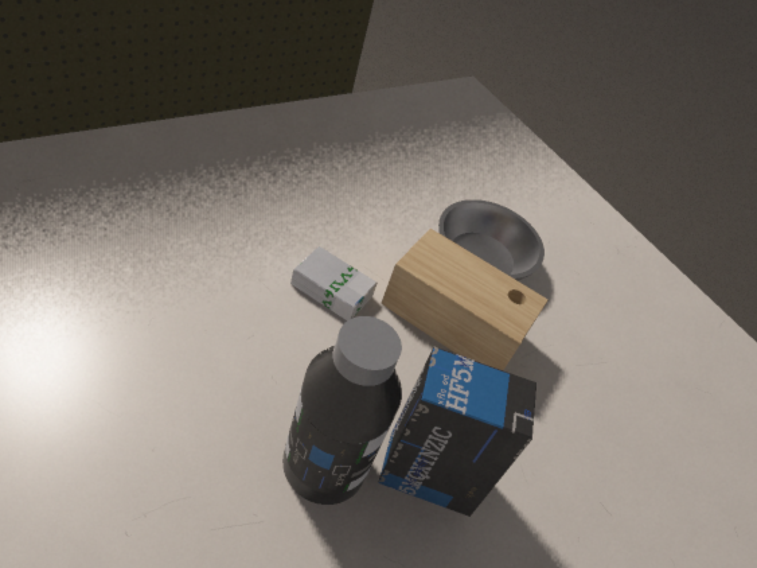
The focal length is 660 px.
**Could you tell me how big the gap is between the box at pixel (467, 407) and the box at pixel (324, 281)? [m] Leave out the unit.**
0.086

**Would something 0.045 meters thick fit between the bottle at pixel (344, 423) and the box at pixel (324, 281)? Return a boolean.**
true

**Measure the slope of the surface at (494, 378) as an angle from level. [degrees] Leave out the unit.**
0

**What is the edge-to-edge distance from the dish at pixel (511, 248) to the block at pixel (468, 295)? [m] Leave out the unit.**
0.005

